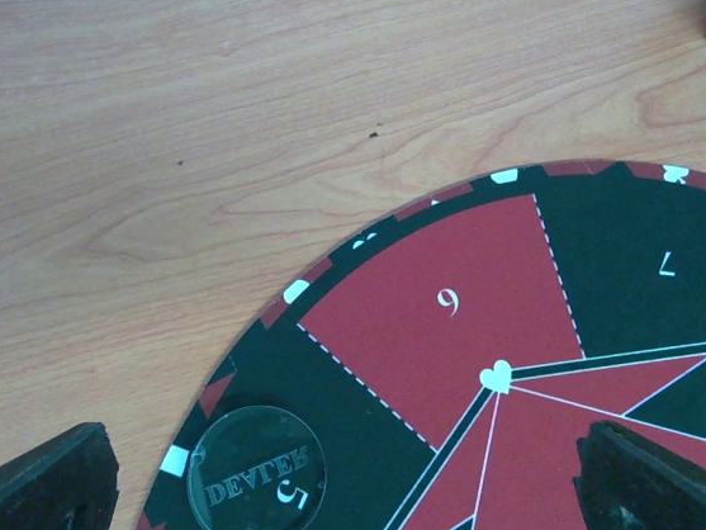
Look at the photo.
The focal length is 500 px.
Give me the range from the camera to pixel (606, 5).
about 31 cm
Give me the range from the camera to pixel (261, 379).
about 23 cm
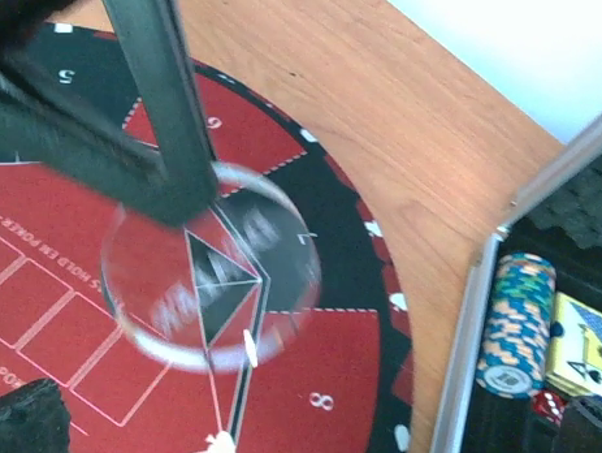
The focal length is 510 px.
Give me the range from the camera to pixel (446, 382).
about 33 cm
Give me the range from the camera to pixel (278, 123).
about 42 cm
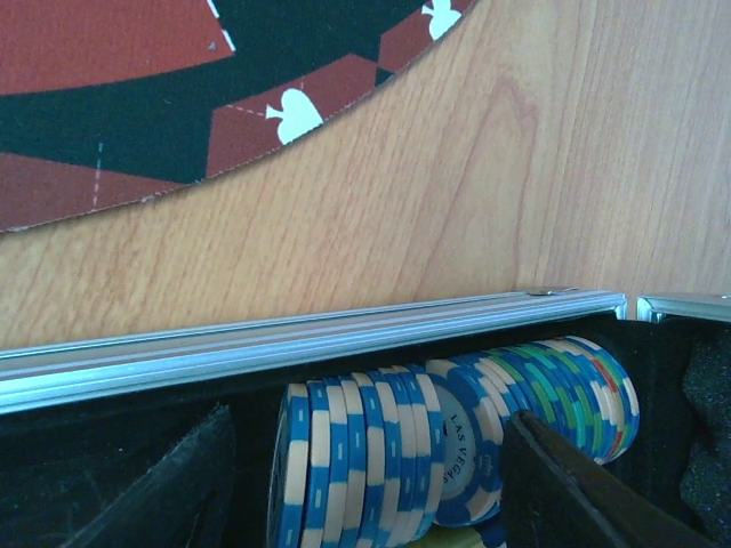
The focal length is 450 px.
Give me the range from the camera to pixel (313, 138).
about 12 cm
Give me the range from the camera to pixel (23, 58).
about 8 cm
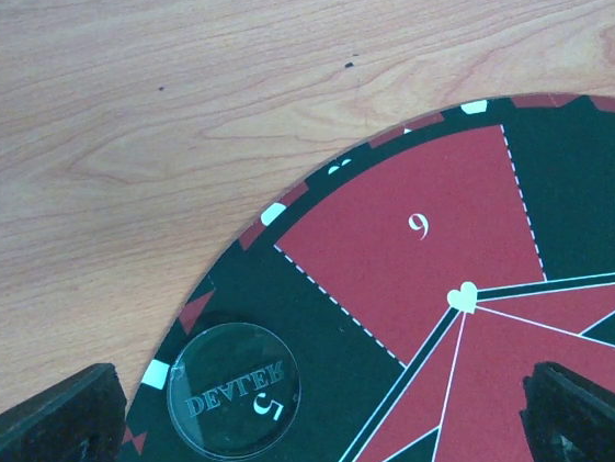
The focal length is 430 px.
Give me the range from the camera to pixel (339, 376).
about 20 cm
Give me the range from the camera to pixel (99, 58).
about 24 cm
